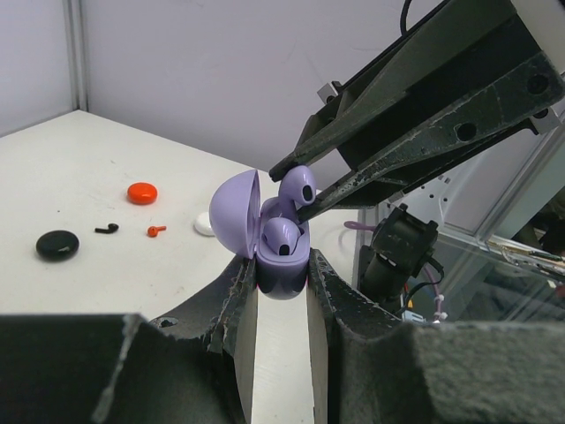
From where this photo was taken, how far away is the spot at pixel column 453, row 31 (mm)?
144 mm or so.
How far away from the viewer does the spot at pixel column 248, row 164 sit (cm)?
85.2 cm.
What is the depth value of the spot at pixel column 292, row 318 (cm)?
47.6 cm or so.
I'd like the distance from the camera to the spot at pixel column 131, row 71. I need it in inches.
I'd say 31.3 in.
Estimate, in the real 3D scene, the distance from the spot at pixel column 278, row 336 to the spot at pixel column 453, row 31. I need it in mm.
Best guess: 389 mm.
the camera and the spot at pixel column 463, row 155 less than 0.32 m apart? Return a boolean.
True
